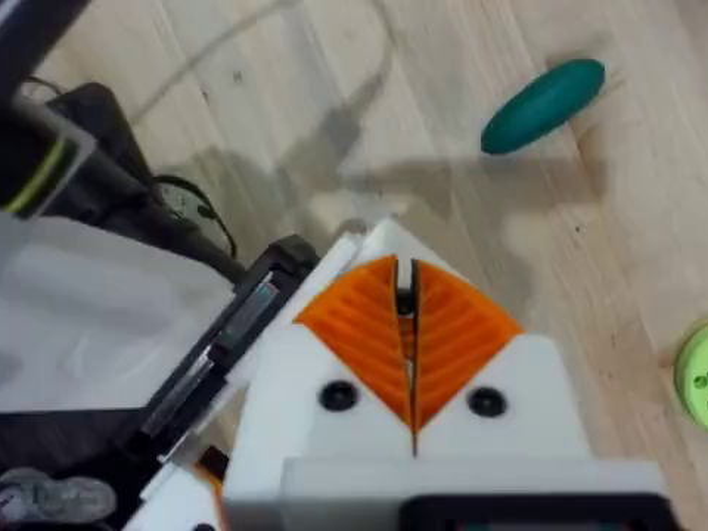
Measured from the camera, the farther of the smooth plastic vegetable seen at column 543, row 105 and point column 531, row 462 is the smooth plastic vegetable seen at column 543, row 105.
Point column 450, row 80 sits 37 centimetres from the camera.
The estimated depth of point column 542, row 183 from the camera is 37 centimetres.
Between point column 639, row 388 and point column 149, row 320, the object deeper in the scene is point column 639, row 388.
